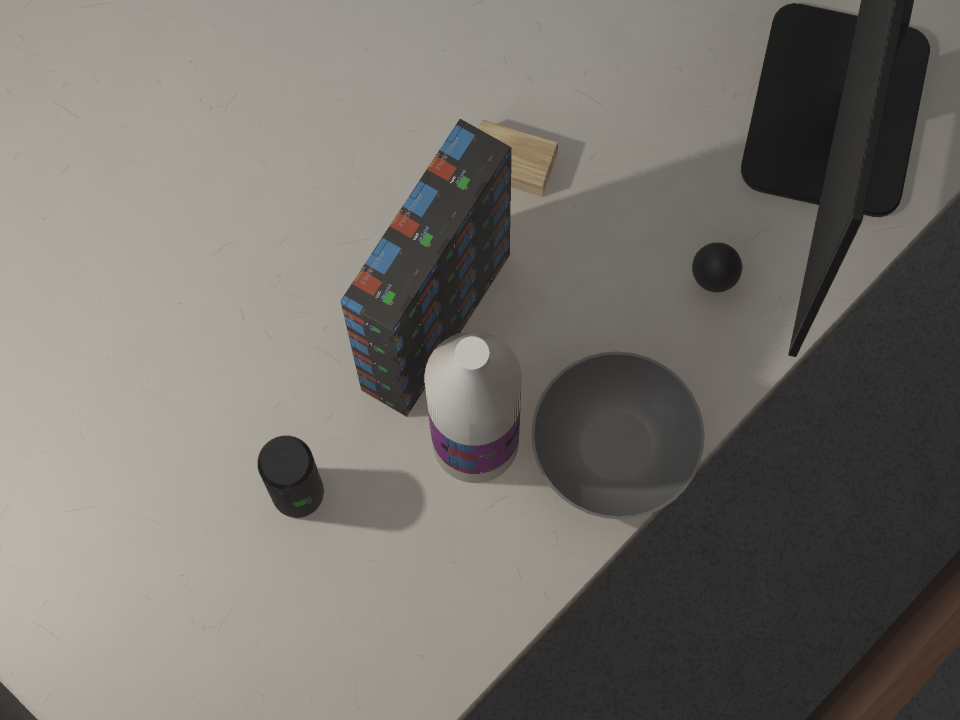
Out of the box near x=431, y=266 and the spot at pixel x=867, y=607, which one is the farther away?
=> The spot at pixel x=867, y=607.
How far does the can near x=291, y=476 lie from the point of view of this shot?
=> 1.95 meters.
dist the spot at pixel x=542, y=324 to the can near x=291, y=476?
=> 0.34 meters.
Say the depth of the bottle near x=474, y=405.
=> 1.85 meters.
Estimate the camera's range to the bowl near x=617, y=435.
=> 2.10 meters.
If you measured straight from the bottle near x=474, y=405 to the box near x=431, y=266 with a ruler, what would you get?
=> 0.13 meters.
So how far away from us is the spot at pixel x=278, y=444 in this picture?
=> 1.96 meters.
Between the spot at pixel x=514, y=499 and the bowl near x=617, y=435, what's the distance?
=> 0.12 meters.
